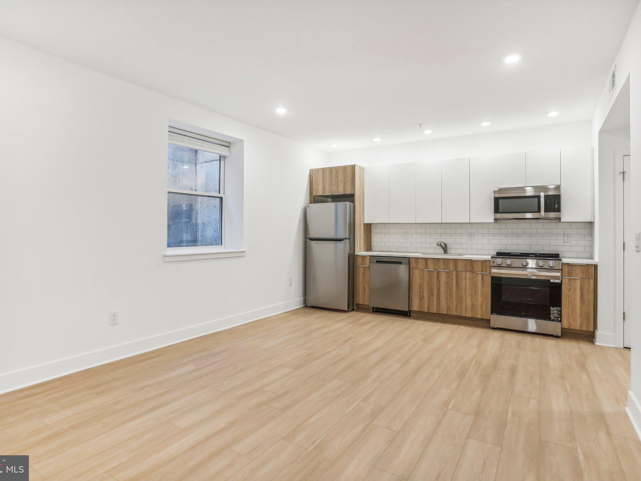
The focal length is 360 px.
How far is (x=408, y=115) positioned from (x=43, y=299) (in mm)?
4196

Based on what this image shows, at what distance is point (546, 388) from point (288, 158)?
4.29 metres

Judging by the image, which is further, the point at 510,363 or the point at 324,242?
the point at 324,242

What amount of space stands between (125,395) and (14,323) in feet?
3.42

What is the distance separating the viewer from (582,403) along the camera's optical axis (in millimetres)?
2558

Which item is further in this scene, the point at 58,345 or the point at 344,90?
the point at 344,90

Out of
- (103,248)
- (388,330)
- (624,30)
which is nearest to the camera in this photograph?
(624,30)

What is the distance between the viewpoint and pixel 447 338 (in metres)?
4.16

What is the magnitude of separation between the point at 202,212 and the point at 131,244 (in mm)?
1217

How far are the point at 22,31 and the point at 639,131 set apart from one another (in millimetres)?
4148

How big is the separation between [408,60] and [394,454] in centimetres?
286

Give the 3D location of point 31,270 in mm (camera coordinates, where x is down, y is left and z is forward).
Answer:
(236, 2284, 2771)

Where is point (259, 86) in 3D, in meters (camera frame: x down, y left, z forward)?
(-1.52, 0.60, 3.52)

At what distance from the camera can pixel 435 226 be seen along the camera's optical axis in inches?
223

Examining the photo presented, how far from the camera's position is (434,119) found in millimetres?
4602

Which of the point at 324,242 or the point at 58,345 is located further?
the point at 324,242

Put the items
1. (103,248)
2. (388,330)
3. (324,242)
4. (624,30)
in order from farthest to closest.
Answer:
(324,242) > (388,330) > (103,248) > (624,30)

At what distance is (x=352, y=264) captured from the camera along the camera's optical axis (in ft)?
18.2

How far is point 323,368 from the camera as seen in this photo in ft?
10.4

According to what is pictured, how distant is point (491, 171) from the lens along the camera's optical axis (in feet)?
16.3

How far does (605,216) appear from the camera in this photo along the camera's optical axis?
391 centimetres

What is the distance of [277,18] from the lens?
2.38 meters

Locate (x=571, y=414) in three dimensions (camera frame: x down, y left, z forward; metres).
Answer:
(1.15, -1.66, 2.41)
